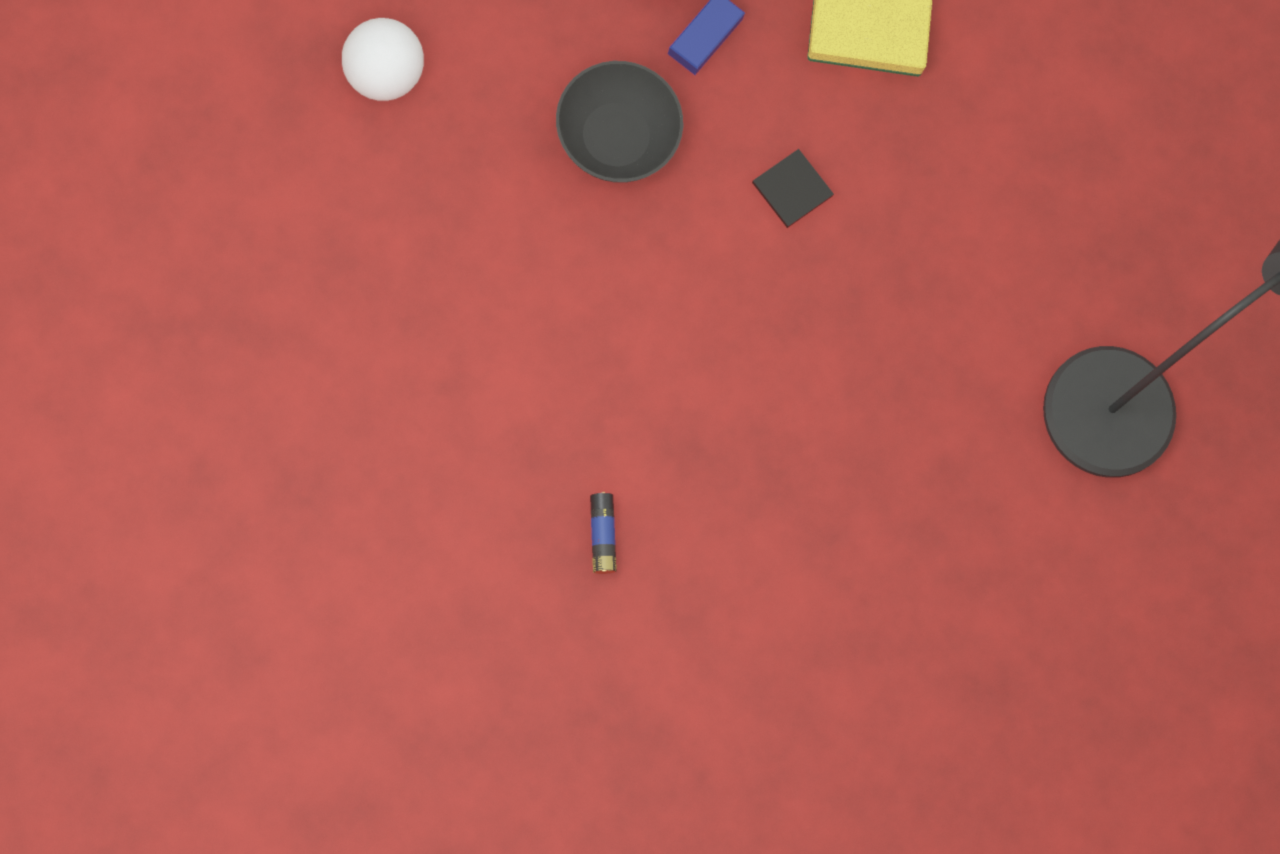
<question>What distance separates the ball at pixel (382, 59) from the camera? Give it in feet.</question>
<answer>approximately 7.4 feet</answer>
<question>What distance separates the bowl at pixel (619, 121) from the camera? Give it in feet.</question>
<answer>approximately 7.6 feet</answer>
<question>Distance of the sponge at pixel (871, 34) relative to the bowl at pixel (619, 121)? Give it in feet.</question>
<answer>approximately 0.8 feet</answer>
<question>What depth would a depth sensor at the camera report for the block at pixel (705, 34)? Give it in feet.</question>
<answer>approximately 7.7 feet</answer>
